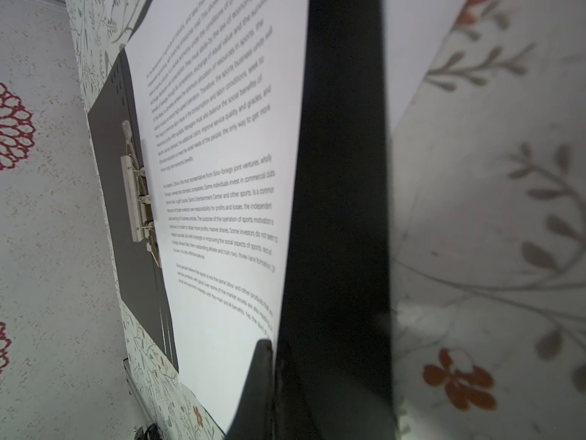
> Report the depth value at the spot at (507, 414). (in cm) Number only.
6.8
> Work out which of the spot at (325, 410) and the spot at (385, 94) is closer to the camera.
spot at (385, 94)
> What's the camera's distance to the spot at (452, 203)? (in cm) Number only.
6.8
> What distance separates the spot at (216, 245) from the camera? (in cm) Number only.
15.5
